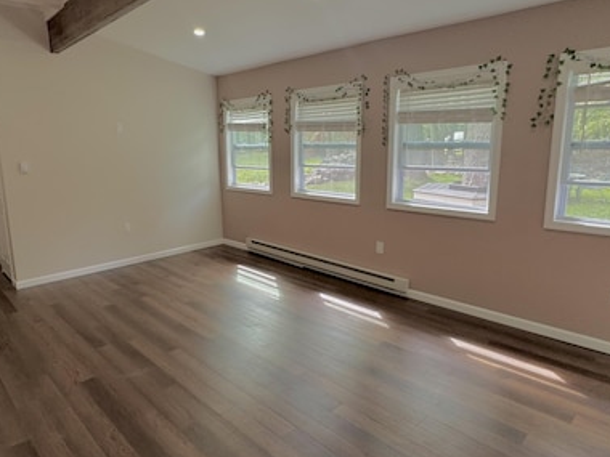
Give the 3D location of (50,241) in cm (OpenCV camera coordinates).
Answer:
(-280, 14, 421)

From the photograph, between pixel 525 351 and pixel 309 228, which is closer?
pixel 525 351

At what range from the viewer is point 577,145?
10.5 feet

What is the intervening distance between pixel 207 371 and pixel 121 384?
551 mm

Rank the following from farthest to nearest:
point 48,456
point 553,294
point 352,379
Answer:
point 553,294
point 352,379
point 48,456

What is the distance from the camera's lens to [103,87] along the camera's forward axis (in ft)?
14.4

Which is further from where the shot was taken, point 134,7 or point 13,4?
point 13,4

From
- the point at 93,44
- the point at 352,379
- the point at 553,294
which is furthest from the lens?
the point at 93,44

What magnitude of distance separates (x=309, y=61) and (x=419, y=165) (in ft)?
5.56

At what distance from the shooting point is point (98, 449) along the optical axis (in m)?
1.99

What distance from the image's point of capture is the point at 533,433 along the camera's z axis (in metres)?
2.37

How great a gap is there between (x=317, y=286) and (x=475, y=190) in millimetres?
1724

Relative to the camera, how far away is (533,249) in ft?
11.2

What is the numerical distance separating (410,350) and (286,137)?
2.86 metres

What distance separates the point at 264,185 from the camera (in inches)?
213

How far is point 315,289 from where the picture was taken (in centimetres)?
430

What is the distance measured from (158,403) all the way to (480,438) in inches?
67.9

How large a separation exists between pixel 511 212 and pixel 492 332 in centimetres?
94

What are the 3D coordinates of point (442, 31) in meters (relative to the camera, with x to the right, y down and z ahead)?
(1.09, -1.63, 3.58)

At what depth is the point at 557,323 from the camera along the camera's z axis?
11.2ft

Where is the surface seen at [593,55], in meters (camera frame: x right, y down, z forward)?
(1.84, -1.14, 3.00)

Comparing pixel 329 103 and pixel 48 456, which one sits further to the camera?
pixel 329 103

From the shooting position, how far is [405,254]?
4135 mm
